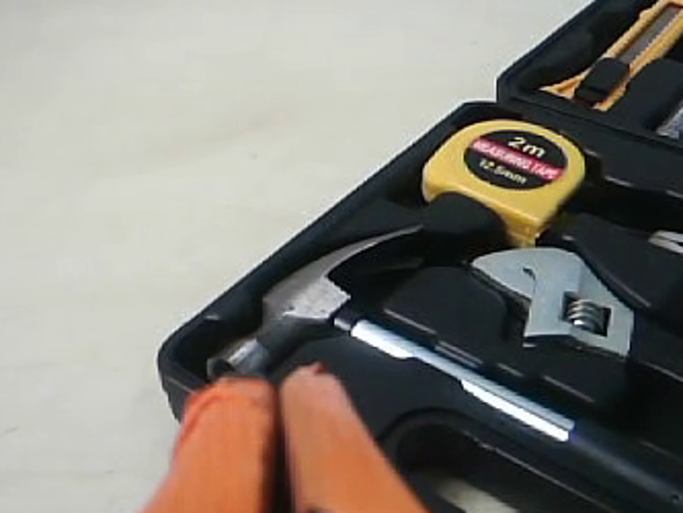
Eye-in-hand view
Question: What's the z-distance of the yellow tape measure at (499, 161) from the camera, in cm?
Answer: 41.8

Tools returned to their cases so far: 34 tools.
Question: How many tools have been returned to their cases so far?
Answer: So far, 34 tools have been returned to their cases.

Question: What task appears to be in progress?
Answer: Handling tools in a toolbox.

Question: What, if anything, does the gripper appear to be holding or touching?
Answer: The orange gripper fingers are at the head of the hammer, but it is unclear whether they are touching it.

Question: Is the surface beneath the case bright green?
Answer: No, it is not.

